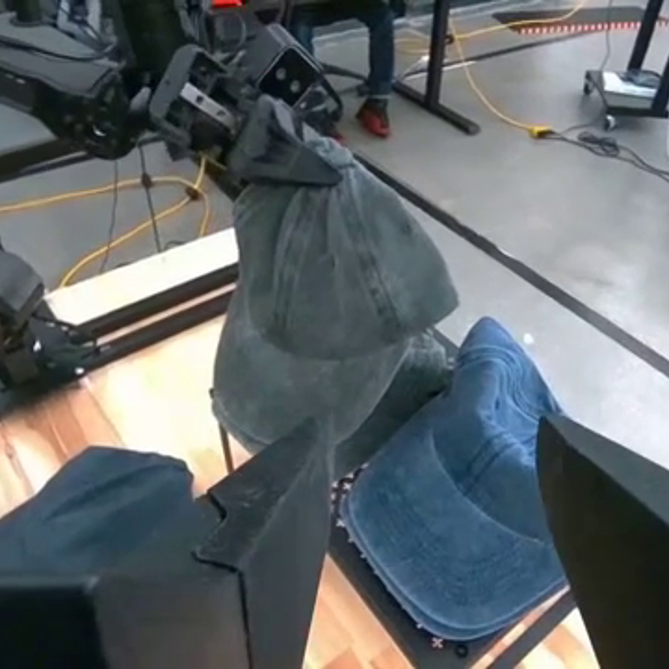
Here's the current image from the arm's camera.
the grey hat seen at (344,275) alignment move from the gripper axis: left: 1.6 inches / down: 2.0 inches
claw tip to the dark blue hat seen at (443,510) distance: 12.5 inches
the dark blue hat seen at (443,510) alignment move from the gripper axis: right: 1.1 inches / down: 7.8 inches
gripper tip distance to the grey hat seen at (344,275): 12.1 inches
